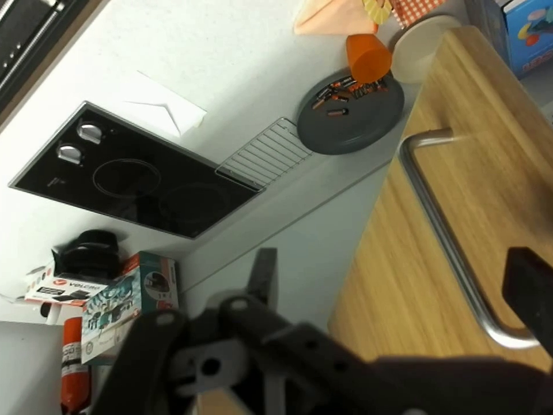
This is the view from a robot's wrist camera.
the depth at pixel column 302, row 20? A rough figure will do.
30 in

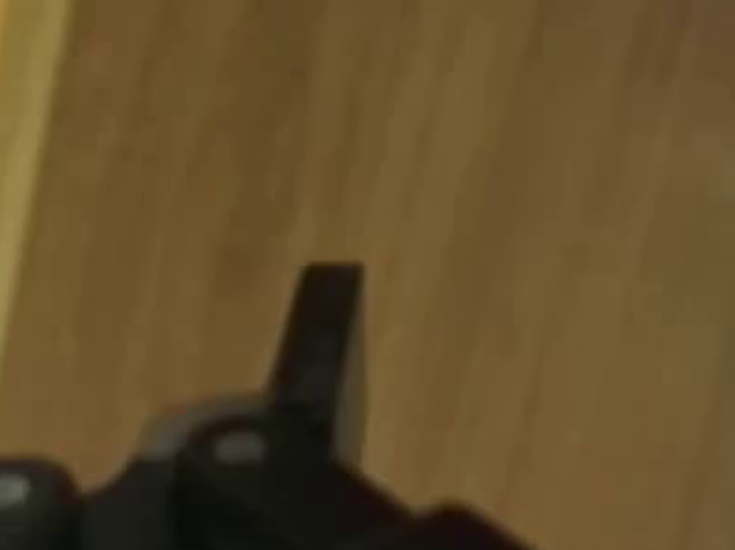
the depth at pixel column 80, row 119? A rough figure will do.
15 in

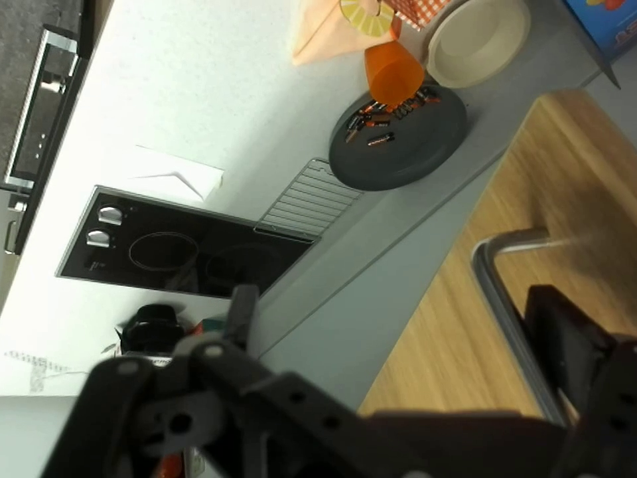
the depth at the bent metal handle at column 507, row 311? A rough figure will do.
6 in

